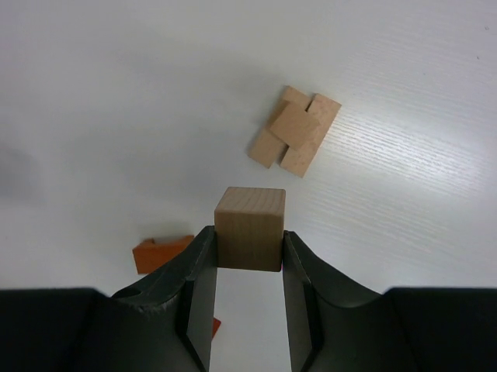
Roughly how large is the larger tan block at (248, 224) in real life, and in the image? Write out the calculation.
Physical span ~ 3.9 cm
Opposite edges: (246, 269), (250, 188)
Span in pixels = sqrt((250 - 246)**2 + (269 - 188)**2) = 81 px
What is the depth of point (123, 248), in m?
0.352
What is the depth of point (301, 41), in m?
0.273
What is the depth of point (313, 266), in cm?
9.3
